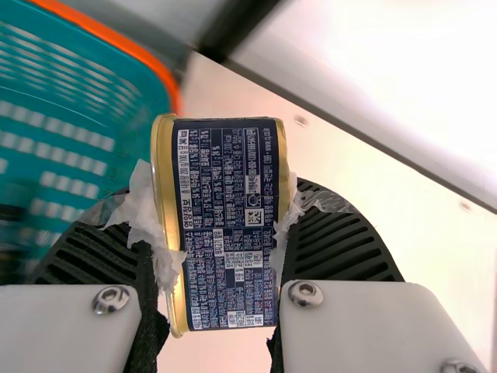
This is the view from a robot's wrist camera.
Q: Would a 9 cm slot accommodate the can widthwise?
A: yes
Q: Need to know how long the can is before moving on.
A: 8.1 cm
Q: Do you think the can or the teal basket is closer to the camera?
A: the can
